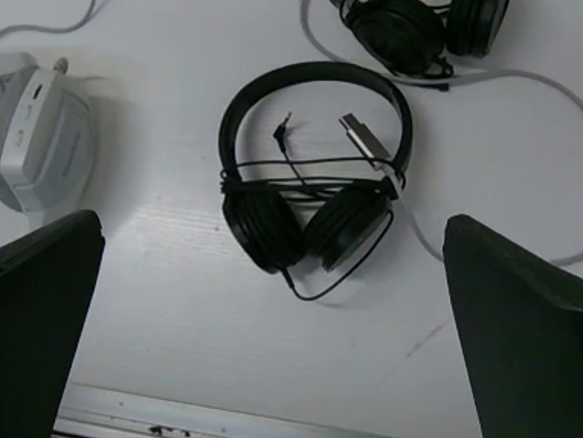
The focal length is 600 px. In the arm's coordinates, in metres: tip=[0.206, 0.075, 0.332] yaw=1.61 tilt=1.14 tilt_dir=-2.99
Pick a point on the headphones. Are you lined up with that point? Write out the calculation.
Headphones: at (406, 32)
Spot straight below the gripper: (393, 282)
Error right in the picture ≈ 0.023 m
Error up in the picture ≈ 0.174 m
Picture right, in the arm's axes = (cos(yaw), sin(yaw)) = (cos(1.61), sin(1.61)) = (-0.039, 0.999)
Picture up, in the arm's axes = (-sin(yaw), cos(yaw)) = (-0.999, -0.039)
Move = error right × picture right + error up × picture up = 0.023 × (-0.039, 0.999) + 0.174 × (-0.999, -0.039) = (-0.175, 0.016) m
New position = tip + move = (0.206, 0.075) + (-0.175, 0.016) = (0.031, 0.091) m
Length of the move = √((-0.175)² + 0.016²) = 0.176 m
Lined up (within 0.02 m)? 0.176 ≥ 0.02, so no
